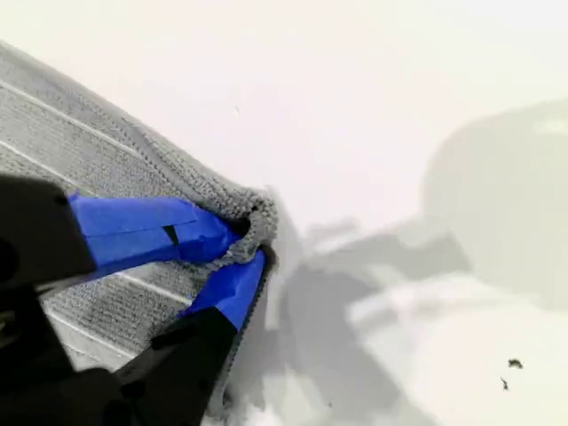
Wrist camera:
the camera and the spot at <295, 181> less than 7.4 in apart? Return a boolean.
true
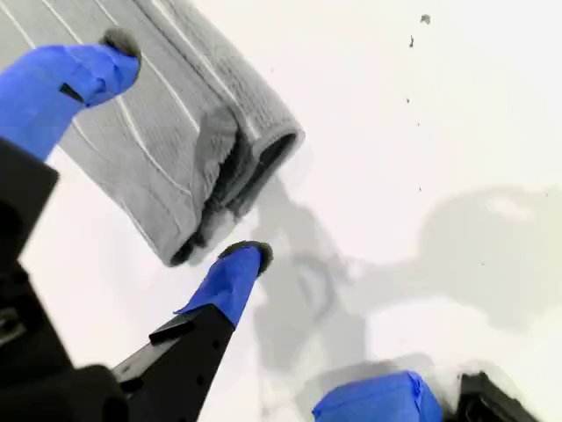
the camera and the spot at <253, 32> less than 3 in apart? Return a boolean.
false
